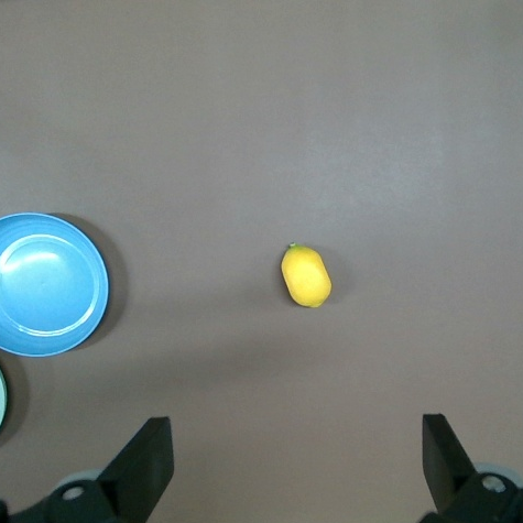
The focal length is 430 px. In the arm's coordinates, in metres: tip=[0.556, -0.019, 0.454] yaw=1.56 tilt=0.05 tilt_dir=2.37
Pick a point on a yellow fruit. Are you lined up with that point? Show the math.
Yellow fruit: at (305, 274)
Spot straight below the gripper: (305, 287)
Error right in the picture ≈ 0.001 m
Error up in the picture ≈ 0.017 m
Picture right, in the arm's axes = (cos(yaw), sin(yaw)) = (cos(1.56), sin(1.56)) = (0.011, 1.000)
Picture up, in the arm's axes = (-sin(yaw), cos(yaw)) = (-1.000, 0.011)
Move = error right * picture right + error up * picture up = 0.001 * (0.011, 1.000) + 0.017 * (-1.000, 0.011) = (-0.017, 0.001) m
Goal = tip + move = (0.556, -0.019) + (-0.017, 0.001) = (0.539, -0.018) m
Length of the move = sqrt((-0.017)^2 + 0.001^2) = 0.017 m
Lined up (within 0.02 m)? 0.017 < 0.02, so yes
